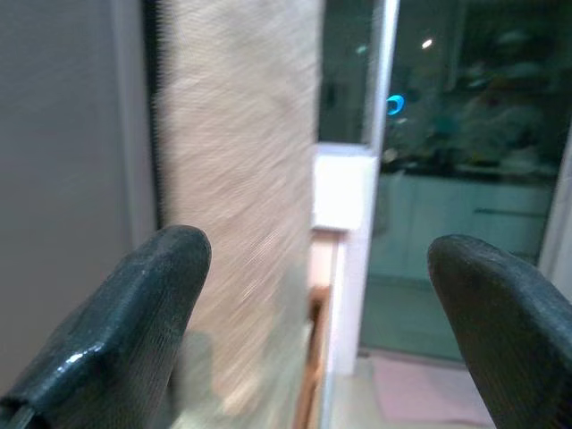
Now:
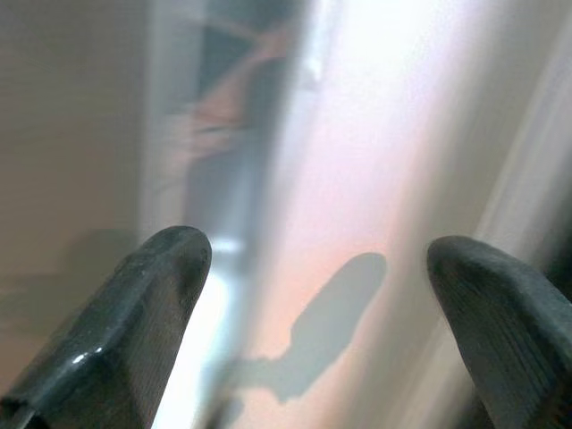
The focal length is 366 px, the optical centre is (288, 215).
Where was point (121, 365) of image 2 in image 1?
on the gripper
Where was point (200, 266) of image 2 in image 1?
on the gripper
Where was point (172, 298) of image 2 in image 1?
on the gripper
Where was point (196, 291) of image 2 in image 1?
on the gripper
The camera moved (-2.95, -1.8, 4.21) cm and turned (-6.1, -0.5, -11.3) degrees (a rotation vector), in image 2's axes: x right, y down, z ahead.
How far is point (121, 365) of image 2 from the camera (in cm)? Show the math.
Same point in image 1: it moves with the camera, so can't triangulate
Depth ≈ 5.9 cm
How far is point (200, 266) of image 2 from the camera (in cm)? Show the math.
Same point in image 1: it moves with the camera, so can't triangulate
Depth ≈ 9.1 cm
